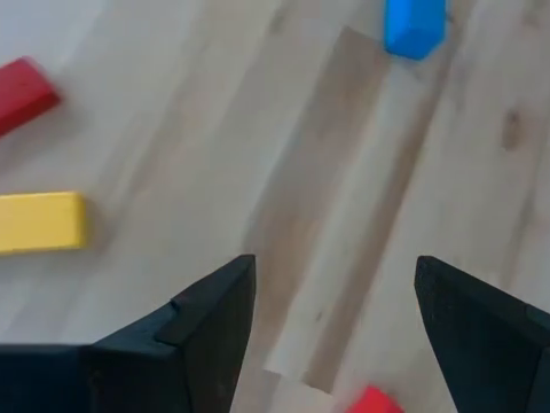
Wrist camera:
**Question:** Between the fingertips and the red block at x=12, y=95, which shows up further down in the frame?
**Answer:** In the frame, the fingertips appear further down.

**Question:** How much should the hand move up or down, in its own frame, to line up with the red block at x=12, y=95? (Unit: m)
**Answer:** It's 0.046 m up.

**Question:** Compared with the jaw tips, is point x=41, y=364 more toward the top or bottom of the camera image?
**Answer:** Point x=41, y=364 is closer to the bottom edge than the jaw tips.

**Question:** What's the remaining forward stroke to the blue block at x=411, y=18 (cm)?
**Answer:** 17.1 cm in the pointing direction.

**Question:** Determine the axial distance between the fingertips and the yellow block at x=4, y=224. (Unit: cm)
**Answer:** 7.3 cm ahead.

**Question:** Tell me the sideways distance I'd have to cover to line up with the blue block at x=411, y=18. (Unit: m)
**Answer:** About 0.056 m to the right, I think.

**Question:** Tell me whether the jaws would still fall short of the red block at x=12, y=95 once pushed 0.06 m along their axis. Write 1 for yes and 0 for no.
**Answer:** 1

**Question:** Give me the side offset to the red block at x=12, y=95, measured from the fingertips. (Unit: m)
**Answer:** 0.165 m to the left, approximately.

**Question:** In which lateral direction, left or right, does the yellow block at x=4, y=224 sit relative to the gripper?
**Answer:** Pretty sure it's left.

